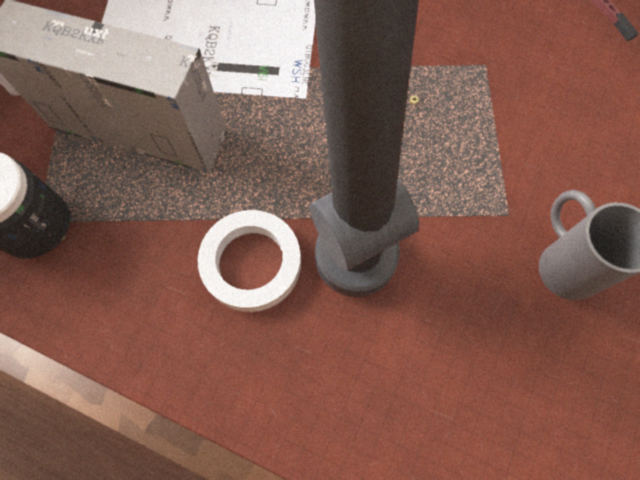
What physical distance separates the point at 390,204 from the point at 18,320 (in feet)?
1.438

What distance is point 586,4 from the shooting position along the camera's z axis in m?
0.713

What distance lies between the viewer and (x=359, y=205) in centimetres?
39.8

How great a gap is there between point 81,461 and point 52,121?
1.812 feet

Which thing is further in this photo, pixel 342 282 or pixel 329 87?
pixel 342 282

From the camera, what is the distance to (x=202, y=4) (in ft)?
2.348

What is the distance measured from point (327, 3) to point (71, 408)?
4.056 feet

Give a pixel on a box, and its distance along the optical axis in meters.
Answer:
(112, 84), 0.492 meters

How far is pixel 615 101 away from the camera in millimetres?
657

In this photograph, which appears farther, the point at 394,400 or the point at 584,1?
the point at 584,1

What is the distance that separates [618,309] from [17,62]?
2.268 ft

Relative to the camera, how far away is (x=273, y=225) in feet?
1.879

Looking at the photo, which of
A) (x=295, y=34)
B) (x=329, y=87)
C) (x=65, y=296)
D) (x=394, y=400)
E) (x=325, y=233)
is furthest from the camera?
(x=295, y=34)

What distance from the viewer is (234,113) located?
2.142ft

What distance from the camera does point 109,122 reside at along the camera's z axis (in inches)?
22.65

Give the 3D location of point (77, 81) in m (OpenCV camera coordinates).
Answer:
(-0.245, -0.160, 0.509)

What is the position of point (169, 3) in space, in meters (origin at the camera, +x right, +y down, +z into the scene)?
(-0.214, -0.336, 0.717)

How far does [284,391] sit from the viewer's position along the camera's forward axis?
0.535 metres
